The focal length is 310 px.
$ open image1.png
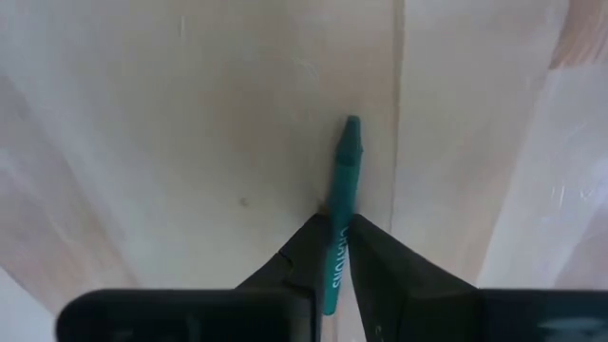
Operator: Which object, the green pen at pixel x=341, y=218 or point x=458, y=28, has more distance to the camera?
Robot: the green pen at pixel x=341, y=218
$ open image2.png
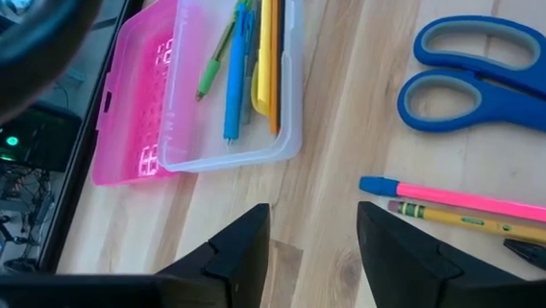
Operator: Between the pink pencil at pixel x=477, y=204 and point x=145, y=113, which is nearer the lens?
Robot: the pink pencil at pixel x=477, y=204
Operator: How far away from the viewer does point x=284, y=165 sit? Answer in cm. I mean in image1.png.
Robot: approximately 8.1 centimeters
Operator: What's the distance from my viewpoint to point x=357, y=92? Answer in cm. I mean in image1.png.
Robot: approximately 7.2 centimeters
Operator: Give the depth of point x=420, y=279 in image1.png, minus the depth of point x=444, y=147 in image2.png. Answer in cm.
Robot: -11.8 centimeters
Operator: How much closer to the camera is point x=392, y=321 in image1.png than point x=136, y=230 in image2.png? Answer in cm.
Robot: 27.4 centimeters
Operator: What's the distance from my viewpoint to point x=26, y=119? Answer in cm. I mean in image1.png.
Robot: approximately 6.5 centimeters
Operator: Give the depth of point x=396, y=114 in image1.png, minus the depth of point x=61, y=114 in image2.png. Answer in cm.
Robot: -241.4 centimeters
